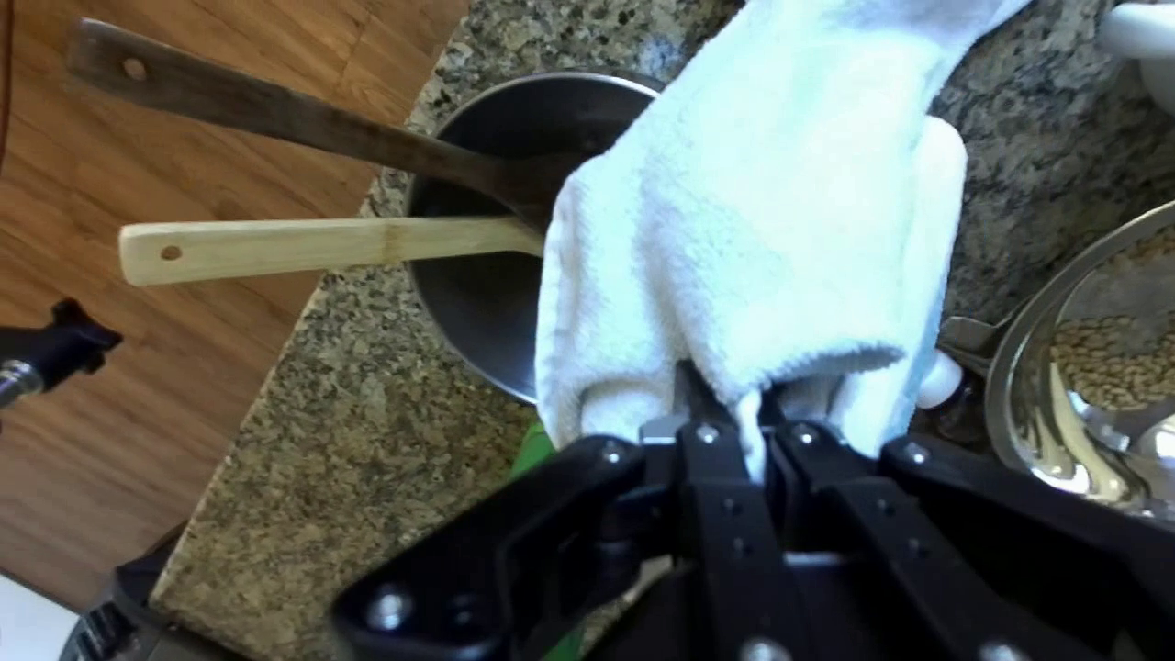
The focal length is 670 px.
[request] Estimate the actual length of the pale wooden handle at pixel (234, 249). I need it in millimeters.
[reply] 199 millimeters
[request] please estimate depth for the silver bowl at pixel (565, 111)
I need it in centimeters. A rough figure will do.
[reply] 33 centimeters
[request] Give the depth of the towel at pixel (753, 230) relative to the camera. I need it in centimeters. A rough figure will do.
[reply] 14 centimeters
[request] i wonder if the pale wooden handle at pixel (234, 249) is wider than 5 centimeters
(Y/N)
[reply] N
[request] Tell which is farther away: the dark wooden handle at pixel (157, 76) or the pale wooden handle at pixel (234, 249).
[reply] the pale wooden handle
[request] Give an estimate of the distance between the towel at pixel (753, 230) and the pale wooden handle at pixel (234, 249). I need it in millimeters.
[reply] 255 millimeters
